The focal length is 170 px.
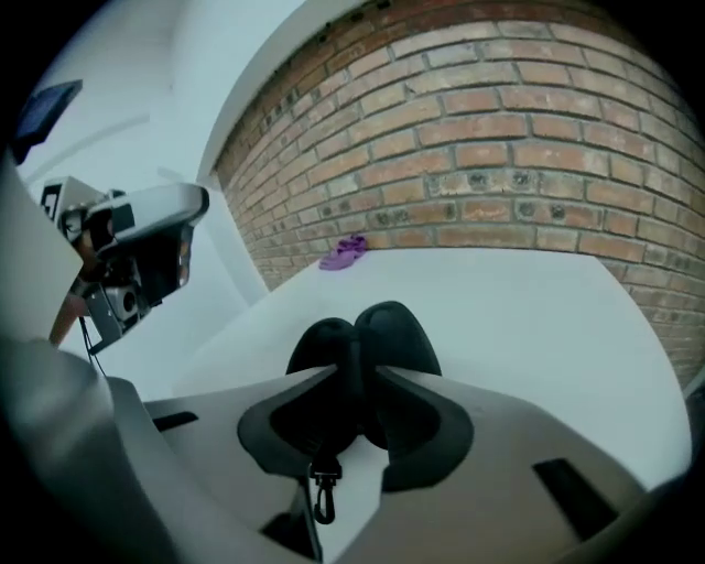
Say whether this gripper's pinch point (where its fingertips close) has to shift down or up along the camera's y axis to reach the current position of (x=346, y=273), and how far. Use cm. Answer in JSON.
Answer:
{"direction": "up", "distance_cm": 8.0}

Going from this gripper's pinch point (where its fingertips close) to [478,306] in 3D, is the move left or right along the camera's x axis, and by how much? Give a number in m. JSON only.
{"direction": "right", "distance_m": 0.188}

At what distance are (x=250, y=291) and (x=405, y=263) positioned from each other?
1155 millimetres

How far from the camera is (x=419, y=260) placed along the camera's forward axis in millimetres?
368

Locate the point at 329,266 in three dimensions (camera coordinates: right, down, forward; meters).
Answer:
(-0.072, -0.051, 0.450)

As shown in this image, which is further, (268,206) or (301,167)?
(268,206)

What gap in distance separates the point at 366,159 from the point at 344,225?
0.672ft

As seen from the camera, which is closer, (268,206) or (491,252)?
(491,252)

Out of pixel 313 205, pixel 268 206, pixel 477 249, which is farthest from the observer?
pixel 268 206

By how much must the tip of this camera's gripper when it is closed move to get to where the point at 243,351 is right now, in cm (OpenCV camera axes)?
(-18.5, 6.2, 13.6)

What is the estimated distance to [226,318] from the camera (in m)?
1.01

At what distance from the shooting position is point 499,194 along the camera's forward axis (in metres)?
0.25

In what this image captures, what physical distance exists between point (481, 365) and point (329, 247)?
0.55 m

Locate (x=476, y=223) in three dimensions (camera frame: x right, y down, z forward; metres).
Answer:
(0.265, -0.137, 0.309)

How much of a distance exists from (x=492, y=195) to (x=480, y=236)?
0.305ft

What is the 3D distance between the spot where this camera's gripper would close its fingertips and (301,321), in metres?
0.20

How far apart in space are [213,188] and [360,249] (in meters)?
1.11

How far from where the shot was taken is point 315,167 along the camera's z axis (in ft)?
1.45

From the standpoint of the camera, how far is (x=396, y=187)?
0.36 meters

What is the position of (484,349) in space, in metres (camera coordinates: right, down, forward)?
(0.148, 0.075, 0.158)

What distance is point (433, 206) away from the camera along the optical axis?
343mm

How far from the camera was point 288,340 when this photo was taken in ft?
0.80

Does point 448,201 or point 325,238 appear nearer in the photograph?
point 448,201

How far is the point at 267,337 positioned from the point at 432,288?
0.983 feet

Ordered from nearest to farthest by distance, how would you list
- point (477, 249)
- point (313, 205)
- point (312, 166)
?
point (477, 249)
point (312, 166)
point (313, 205)

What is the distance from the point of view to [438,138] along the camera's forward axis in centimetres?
25.5

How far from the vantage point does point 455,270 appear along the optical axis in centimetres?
29.8
